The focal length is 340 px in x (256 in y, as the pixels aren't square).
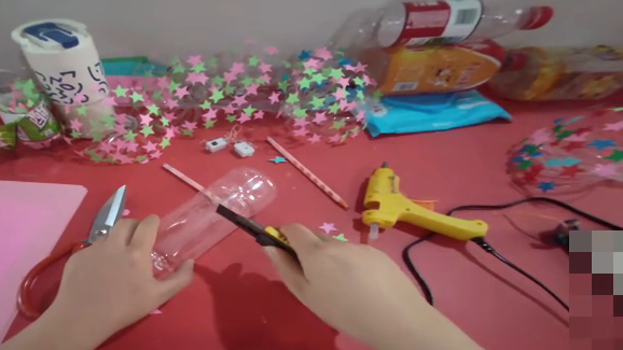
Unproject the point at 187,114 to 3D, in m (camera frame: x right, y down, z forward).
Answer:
(-0.188, -0.127, 0.517)

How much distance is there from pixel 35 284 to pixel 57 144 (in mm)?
276

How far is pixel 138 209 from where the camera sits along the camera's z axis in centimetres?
35.9

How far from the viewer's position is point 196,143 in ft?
1.553

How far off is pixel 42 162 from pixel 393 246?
45.4 cm

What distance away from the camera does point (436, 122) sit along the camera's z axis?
581 mm

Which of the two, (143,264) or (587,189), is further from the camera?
(587,189)

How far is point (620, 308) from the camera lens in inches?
16.97

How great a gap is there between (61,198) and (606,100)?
2.649 feet

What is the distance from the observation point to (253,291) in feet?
1.019

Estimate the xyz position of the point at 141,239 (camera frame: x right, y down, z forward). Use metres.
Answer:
(-0.134, 0.068, 0.247)

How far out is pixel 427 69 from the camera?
0.567 meters

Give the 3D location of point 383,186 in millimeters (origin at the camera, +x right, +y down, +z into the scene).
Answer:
(72, 20, 433)

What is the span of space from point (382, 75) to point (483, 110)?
6.37 inches

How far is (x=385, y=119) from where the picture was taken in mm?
566

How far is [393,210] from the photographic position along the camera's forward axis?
40.4 centimetres

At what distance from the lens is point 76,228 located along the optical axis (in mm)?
315

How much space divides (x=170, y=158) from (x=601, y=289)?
1.594ft

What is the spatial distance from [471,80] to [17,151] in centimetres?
65.4

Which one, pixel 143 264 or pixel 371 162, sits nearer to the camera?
pixel 143 264
